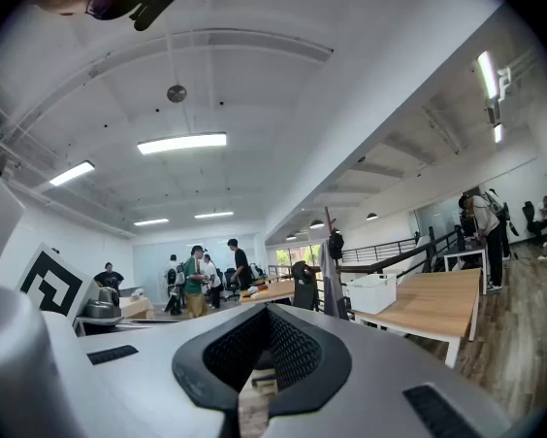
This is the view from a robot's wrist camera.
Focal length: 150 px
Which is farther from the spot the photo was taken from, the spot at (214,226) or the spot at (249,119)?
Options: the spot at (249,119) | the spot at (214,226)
the spot at (214,226)
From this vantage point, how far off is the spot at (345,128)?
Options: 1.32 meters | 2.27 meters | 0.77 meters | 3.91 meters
1.32 meters
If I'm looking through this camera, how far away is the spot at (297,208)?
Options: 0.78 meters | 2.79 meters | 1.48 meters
2.79 meters
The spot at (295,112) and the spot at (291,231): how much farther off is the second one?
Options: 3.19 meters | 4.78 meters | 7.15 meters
4.78 meters
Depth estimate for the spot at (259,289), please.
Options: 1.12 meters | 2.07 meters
2.07 meters
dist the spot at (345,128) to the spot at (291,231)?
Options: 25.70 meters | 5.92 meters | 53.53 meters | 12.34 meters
5.92 meters
